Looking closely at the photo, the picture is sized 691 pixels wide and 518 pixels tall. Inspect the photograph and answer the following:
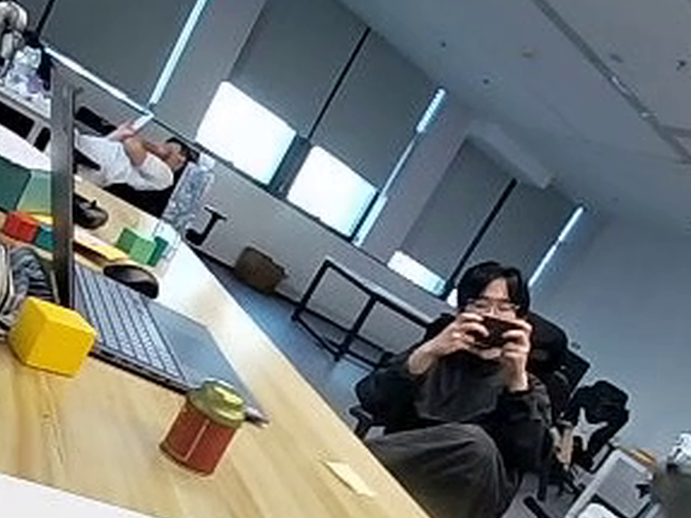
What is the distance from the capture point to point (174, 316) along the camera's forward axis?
3.226 feet

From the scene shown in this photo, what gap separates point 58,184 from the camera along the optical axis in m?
0.788

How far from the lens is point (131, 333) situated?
799 mm

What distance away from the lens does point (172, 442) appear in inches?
23.08

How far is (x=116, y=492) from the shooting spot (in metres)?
0.481

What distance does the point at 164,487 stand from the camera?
52.9cm

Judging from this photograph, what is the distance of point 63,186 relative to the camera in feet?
2.573

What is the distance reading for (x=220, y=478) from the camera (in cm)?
60.3

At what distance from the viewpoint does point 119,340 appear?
0.758 m

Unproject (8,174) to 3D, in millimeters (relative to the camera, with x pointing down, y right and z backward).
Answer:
(-109, -445, -976)
